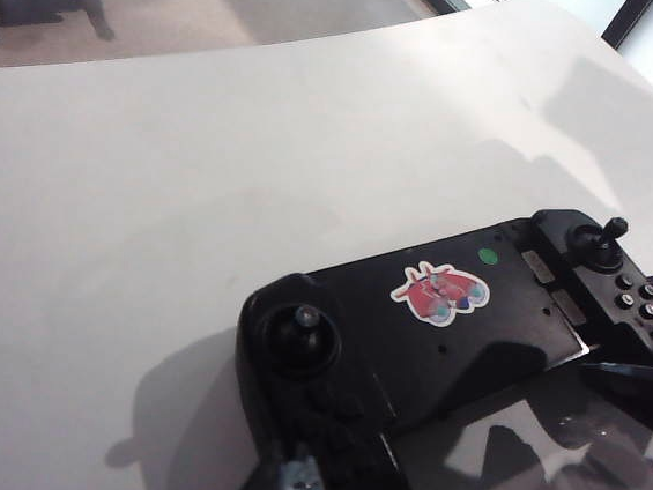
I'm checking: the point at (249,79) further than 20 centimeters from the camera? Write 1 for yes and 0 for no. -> 1
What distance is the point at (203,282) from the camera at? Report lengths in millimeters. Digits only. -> 258
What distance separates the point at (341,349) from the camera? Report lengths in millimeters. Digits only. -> 209
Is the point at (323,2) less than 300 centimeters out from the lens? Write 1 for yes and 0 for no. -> 1
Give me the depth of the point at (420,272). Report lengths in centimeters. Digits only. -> 25.4
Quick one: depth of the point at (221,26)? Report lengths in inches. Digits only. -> 62.1
